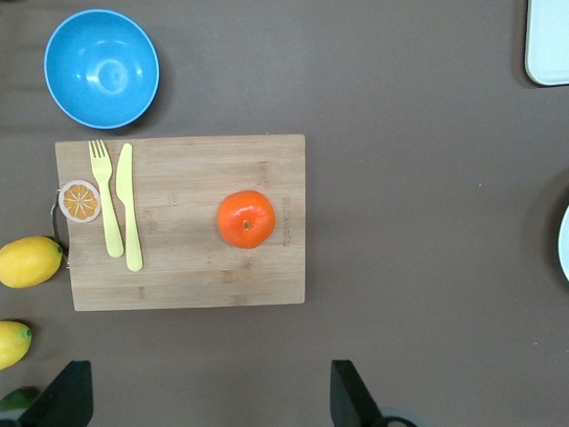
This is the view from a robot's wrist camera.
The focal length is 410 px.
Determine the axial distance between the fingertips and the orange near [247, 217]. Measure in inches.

About 13.2 in, forward only.

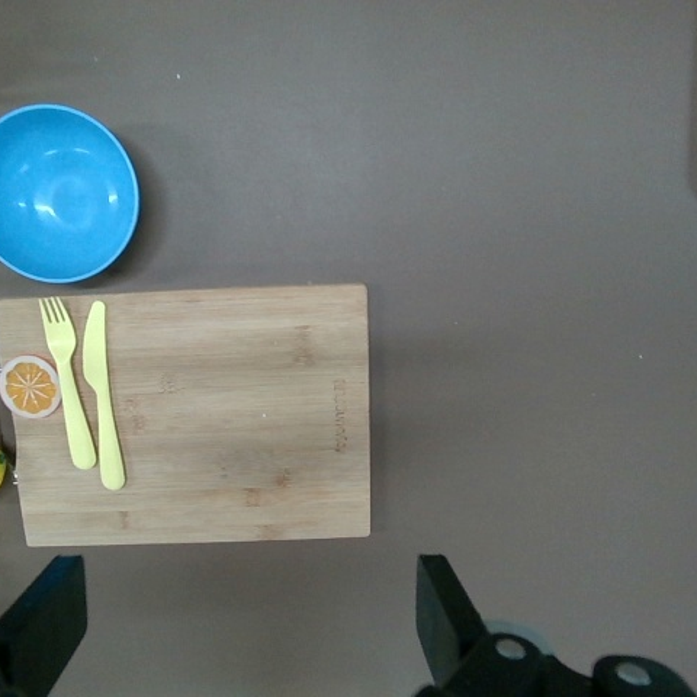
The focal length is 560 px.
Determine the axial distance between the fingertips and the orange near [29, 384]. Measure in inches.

About 13.2 in, forward only.

